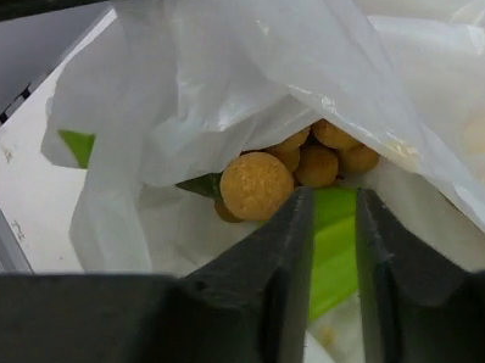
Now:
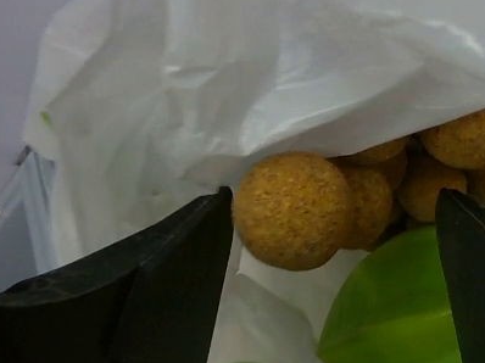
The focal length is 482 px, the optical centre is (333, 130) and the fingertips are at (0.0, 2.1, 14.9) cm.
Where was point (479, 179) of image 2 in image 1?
[346, 155]
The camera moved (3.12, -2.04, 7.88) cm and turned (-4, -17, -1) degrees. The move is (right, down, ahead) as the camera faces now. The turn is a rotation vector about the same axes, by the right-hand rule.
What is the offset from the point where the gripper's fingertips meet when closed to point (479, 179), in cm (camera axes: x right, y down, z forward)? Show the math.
Same point in image 1: (346, 155)
Lens distortion: small
Corrected for the turn = (346, 155) rotated by (4, 17, 1) degrees = (494, 123)
Shift in y = 123 − 179 = -56 px
Pixels from centre = 123 − 130 = -7 px
Depth = (focal length × move down − pixels from centre × move ahead) ÷ shift = (482 × (-2.04) − (-7) × 7.88) ÷ (-56) = (-983.28 − (-55.16)) ÷ (-56) = -928.12 ÷ (-56) = 16.6 cm
Right of the camera = (x − centre x) × depth ÷ focal length = (479 − 333) × 16.6 ÷ 482 = 5.0 cm
Down from the camera = (y − centre y) × depth ÷ focal length = (179 − 130) × 16.6 ÷ 482 = 1.7 cm
Offset = (right, down, depth) − fingertips = (5.0, 1.7, 16.6) − (0.0, 2.1, 14.9) = (5.0, -0.4, 1.7) cm
If I closed now, would that point be between the fingertips? no
